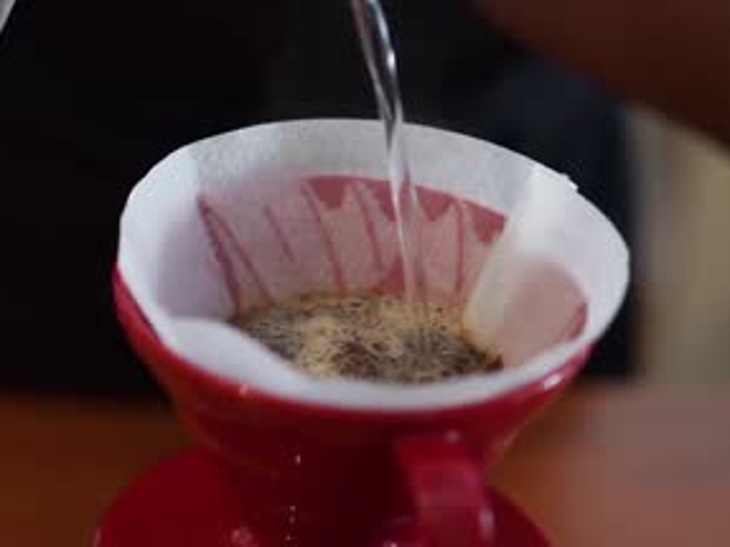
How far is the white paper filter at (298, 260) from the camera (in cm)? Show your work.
Edges: (115, 253), (627, 289)
Physical size ≈ 11.9 cm
Size in pixels = √((627 - 115)² + (289 - 253)²) = 513 px
Focal length ≈ 1630 px
Depth = focal length × physical size / size in pixels = 1630 × 11.9 / 513 = 37.8 cm
